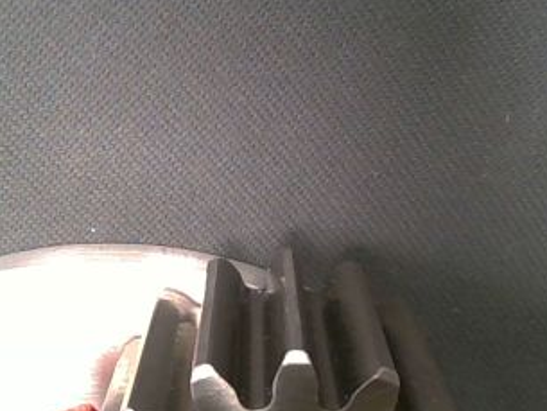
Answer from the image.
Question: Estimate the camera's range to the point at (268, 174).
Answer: 10.6 cm

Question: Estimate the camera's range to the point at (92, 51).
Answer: 10.0 cm

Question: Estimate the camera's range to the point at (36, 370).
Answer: 10.8 cm

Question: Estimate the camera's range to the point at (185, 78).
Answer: 10.2 cm

